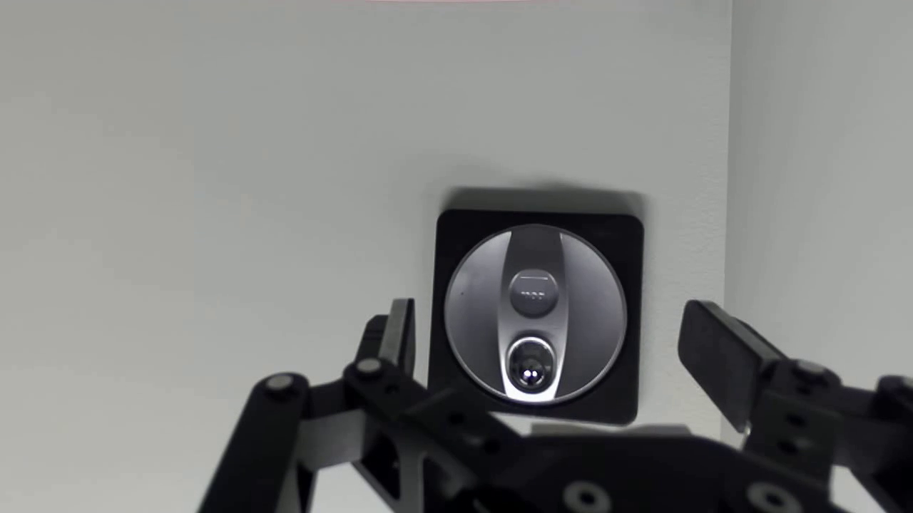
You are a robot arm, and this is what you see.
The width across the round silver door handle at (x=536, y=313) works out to eight centimetres.
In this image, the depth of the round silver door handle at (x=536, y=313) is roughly twenty centimetres.
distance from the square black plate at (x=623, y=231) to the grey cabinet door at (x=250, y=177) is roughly eighteen centimetres
